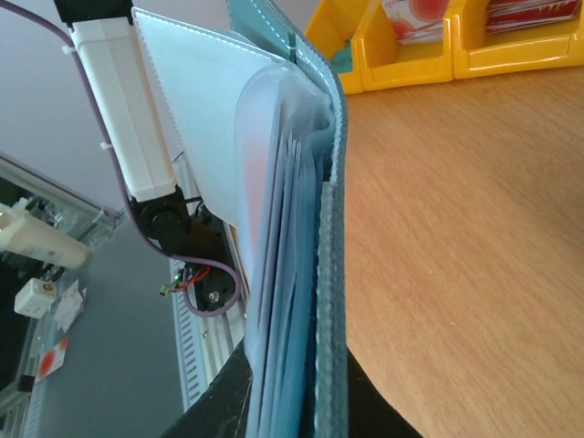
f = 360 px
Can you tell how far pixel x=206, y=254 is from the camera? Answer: About 52 centimetres.
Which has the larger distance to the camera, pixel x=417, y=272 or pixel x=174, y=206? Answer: Pixel x=174, y=206 is farther.
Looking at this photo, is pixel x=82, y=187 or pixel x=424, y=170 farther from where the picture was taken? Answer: The more distant is pixel x=82, y=187.
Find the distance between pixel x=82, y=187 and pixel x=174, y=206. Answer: Just about 42 centimetres.
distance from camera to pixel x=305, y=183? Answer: Approximately 7 centimetres.
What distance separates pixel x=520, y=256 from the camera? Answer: Approximately 31 centimetres.
